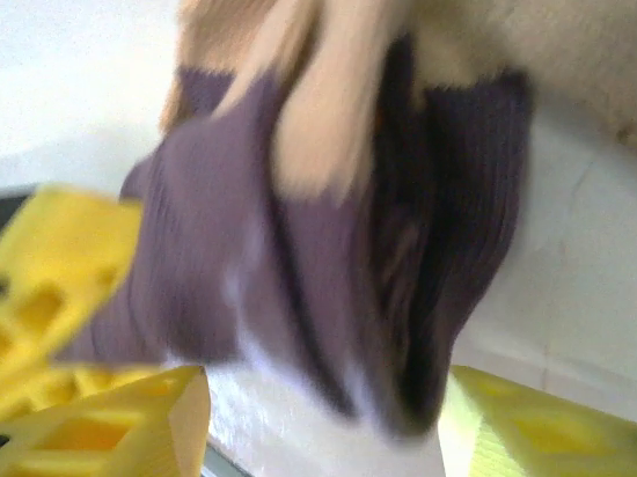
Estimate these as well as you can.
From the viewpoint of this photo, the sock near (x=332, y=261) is 6.2 cm away.
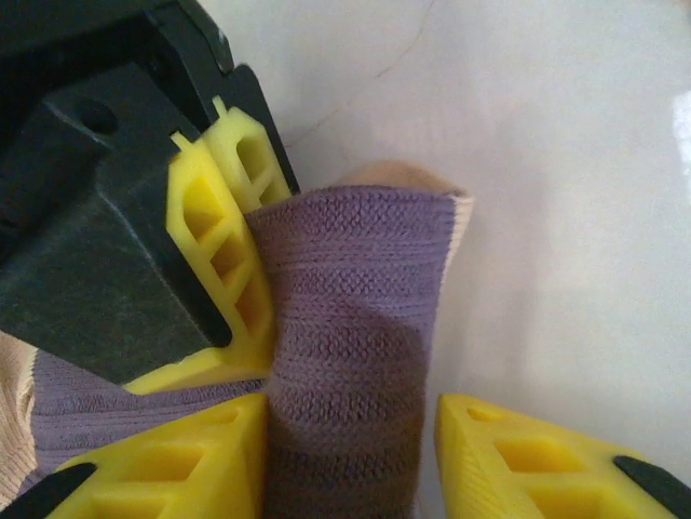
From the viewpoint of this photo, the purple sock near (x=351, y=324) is 8.1 cm away.
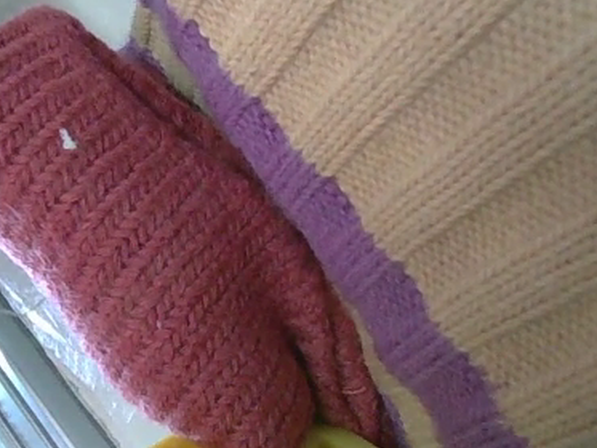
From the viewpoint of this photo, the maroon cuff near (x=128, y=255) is 7.2 cm away.
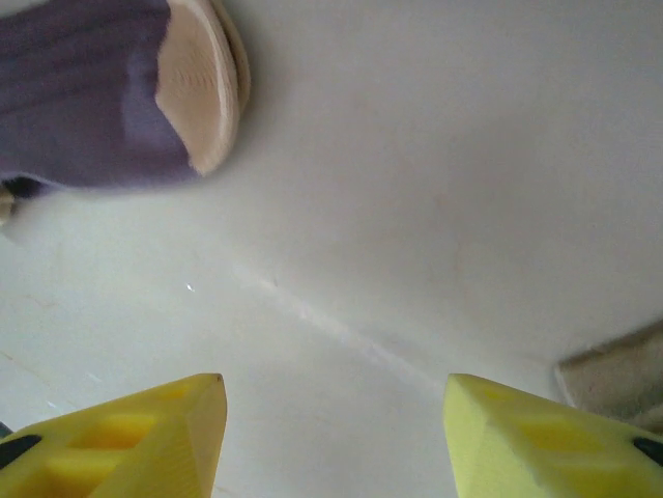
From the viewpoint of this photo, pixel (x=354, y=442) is 17.7 cm away.
